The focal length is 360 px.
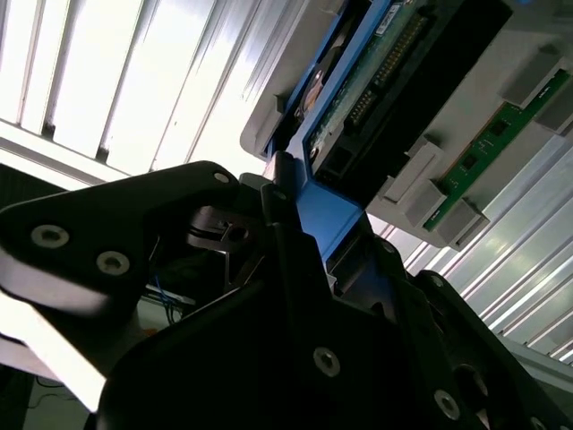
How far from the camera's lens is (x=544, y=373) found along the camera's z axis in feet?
1.36

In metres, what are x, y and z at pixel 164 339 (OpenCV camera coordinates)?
(-0.021, 0.022, 0.062)

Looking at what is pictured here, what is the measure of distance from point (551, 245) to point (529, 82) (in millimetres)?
173

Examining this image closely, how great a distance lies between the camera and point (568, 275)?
34.6 centimetres

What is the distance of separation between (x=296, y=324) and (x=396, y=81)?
0.254 feet

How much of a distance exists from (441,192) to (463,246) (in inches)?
2.17

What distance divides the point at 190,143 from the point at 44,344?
0.725 feet

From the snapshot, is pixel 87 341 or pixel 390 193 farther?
pixel 390 193

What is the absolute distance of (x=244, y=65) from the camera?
0.791ft

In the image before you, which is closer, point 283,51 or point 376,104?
point 376,104

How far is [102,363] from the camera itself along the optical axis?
0.195 ft

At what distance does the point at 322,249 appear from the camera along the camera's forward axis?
129 millimetres

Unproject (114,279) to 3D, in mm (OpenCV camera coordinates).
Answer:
(-30, 12, 62)

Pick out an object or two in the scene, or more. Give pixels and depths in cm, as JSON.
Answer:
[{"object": "disk", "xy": [358, 81], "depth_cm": 12.0}]

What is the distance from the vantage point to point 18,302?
0.06 metres

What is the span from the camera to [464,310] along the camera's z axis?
0.11m

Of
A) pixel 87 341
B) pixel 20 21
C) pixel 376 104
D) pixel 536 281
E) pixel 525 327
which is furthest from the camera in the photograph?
pixel 525 327

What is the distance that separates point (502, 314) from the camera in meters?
0.37
